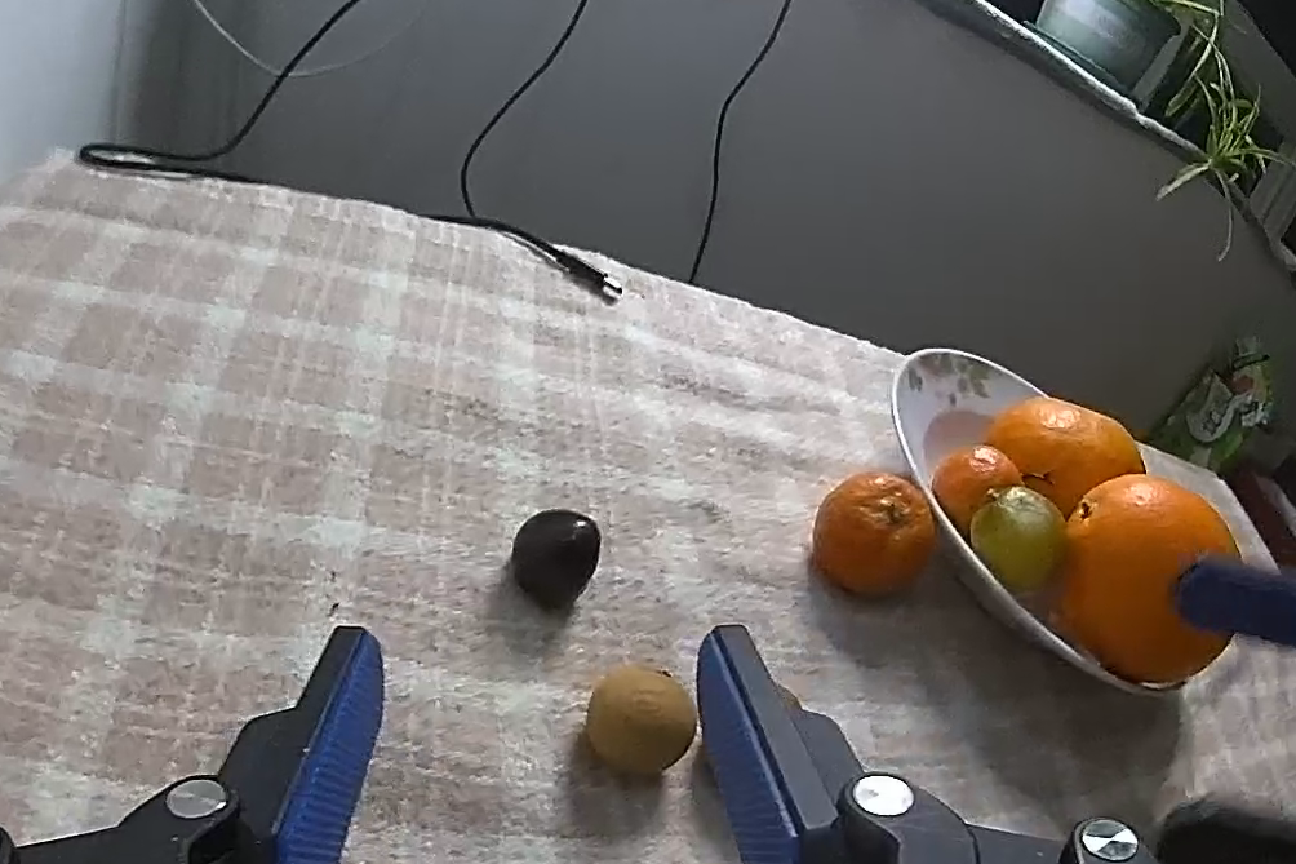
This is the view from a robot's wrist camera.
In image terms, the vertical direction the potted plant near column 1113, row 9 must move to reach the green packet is down.
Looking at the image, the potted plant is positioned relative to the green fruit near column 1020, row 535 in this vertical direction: up.
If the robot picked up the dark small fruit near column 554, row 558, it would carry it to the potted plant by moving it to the right in the frame.
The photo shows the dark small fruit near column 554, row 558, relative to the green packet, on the left.
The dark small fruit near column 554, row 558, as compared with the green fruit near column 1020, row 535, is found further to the left in the image.
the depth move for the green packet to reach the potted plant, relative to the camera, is closer
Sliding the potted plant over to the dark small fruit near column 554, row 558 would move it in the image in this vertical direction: down.
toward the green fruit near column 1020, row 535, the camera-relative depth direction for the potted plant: closer
